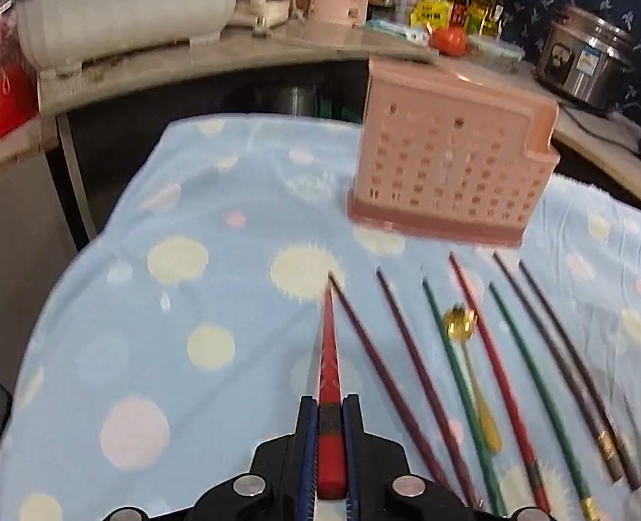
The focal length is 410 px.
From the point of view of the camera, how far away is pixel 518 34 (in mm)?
1185

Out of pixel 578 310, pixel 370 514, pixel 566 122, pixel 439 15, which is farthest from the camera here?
pixel 439 15

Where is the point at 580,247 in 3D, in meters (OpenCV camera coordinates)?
(0.302, -0.022, 0.405)

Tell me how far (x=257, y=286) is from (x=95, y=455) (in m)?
0.174

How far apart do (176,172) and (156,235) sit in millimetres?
99

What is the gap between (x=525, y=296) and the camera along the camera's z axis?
0.335 meters

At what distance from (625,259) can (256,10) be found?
0.825 meters

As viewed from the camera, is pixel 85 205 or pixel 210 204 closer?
pixel 210 204

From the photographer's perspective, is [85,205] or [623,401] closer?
[623,401]

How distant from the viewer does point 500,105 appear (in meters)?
0.291

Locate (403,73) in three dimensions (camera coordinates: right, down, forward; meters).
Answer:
(0.074, -0.173, 0.340)

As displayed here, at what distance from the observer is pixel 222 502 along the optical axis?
0.208 feet

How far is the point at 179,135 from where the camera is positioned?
46.6 centimetres

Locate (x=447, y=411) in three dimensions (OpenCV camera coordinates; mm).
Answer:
(86, 101, 250)

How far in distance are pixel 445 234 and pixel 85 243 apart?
63.4 centimetres

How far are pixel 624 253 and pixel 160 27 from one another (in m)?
0.768

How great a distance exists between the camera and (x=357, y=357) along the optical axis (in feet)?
0.904

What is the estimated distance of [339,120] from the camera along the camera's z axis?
974 mm

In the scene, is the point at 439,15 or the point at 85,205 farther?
the point at 439,15

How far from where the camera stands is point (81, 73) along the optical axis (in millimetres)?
526

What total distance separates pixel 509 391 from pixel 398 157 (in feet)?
0.698

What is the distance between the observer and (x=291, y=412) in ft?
0.784

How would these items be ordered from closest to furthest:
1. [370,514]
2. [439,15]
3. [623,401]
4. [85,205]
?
[370,514]
[623,401]
[85,205]
[439,15]
